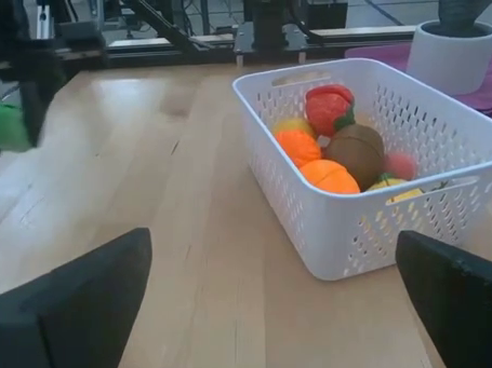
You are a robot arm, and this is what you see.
(1) Which way to the basket at [342, 227] from the tool tip, left or right?
[A] left
[B] right
Solution: [B] right
(2) Please report the distance between the lens and the basket at [342, 227].
[A] 39.5 centimeters
[B] 20.5 centimeters
Solution: [B] 20.5 centimeters
